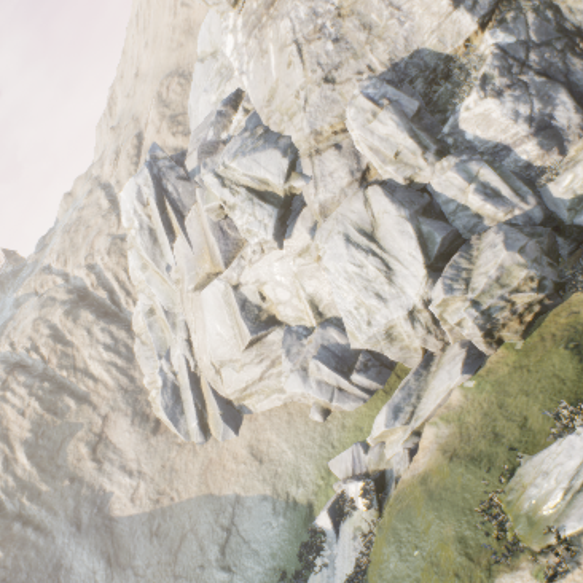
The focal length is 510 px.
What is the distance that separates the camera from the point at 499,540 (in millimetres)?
12719

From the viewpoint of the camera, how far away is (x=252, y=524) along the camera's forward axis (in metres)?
21.8

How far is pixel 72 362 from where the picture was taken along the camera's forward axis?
122 feet

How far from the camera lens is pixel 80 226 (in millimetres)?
50572

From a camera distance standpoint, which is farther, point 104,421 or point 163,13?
point 163,13

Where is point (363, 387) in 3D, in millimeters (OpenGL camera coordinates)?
(2814, -3968, -21118)

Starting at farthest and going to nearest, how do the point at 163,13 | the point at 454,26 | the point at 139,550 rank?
the point at 163,13
the point at 139,550
the point at 454,26

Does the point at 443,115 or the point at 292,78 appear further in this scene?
the point at 292,78

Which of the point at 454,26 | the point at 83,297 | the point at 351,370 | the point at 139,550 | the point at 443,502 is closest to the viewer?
the point at 443,502

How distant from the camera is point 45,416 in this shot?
35.1 m

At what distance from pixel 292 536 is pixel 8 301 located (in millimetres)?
55163

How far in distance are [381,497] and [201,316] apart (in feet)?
45.6

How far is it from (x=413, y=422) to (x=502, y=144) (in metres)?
9.86

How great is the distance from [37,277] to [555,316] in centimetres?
5068

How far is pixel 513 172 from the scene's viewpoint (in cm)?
1835

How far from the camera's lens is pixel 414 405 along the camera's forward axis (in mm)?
18444

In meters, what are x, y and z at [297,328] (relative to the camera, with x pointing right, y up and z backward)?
(0.12, -1.77, -23.59)

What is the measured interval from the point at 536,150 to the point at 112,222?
35378mm

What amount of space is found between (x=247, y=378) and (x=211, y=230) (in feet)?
26.4

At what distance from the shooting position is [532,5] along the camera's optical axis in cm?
1810

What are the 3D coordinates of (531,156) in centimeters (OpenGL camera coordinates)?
(758, 429, -1791)

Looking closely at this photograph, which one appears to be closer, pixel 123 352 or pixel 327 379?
pixel 327 379

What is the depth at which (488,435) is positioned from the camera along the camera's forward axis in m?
14.9
